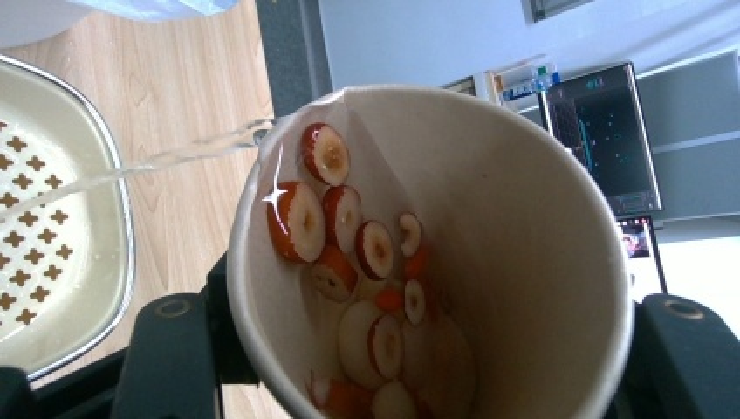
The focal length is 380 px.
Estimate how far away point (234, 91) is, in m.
0.46
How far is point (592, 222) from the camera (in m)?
0.08
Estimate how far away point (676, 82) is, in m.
1.63
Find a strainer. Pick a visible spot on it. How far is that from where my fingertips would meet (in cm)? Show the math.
Where the fingertips would meet: pixel (399, 231), depth ~ 11.2 cm
Strainer: pixel (65, 240), depth ~ 19.6 cm
Forward = object depth - fingertip depth = 19.6 - 11.2 = 8.4 cm
Right of the fingertips ~ -16.7 cm
Down from the fingertips ~ 0.9 cm
Straight-line distance = sqrt(forward**2 + right**2 + down**2) = sqrt(8.4**2 + (-16.7)**2 + 0.9**2) = 18.7 cm
